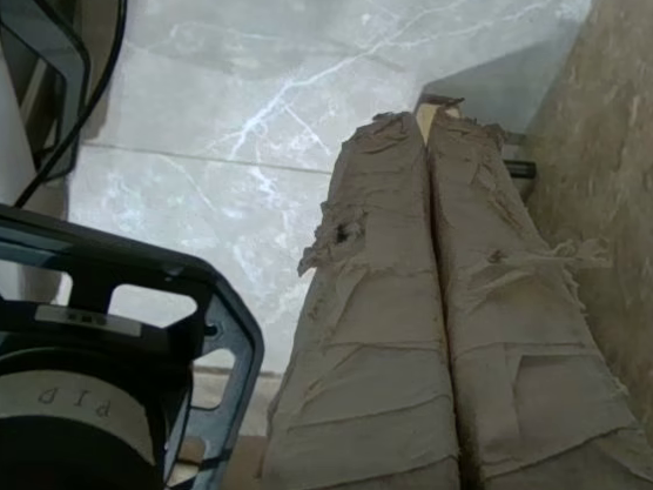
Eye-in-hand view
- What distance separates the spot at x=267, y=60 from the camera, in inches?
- ~28.5 inches.
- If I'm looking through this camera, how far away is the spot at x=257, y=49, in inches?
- ~28.1 inches.
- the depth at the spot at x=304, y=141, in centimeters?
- ~79.1 centimeters.
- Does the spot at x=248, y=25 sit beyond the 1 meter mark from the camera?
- No.
